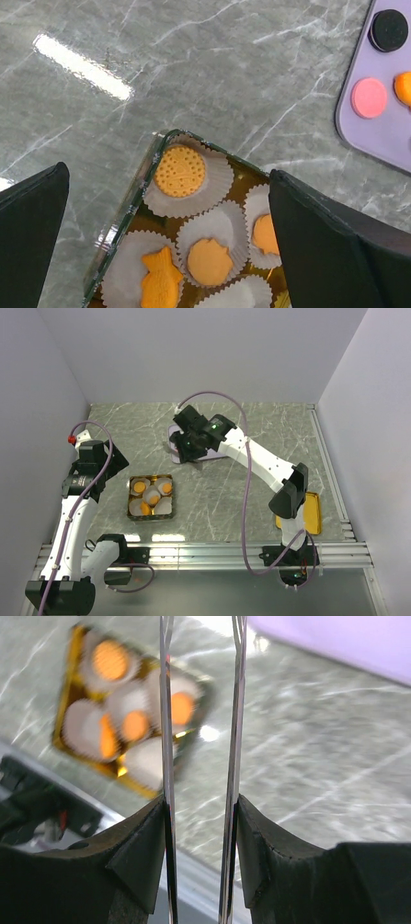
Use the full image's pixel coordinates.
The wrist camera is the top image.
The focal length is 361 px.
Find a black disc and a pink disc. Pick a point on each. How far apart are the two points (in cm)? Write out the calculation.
Black disc: pixel (389, 29), depth ≈ 38.9 cm
Pink disc: pixel (369, 97), depth ≈ 39.1 cm
Difference in the image plane ≈ 7.7 cm
Depth difference = 39.1 − 38.9 = 0.2 cm
Straight-line distance = √(difference in the image plane² + depth difference²) = √(7.7² + 0.2²) = 7.7 cm
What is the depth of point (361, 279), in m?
0.07
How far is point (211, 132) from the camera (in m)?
0.35
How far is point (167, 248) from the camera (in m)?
0.32
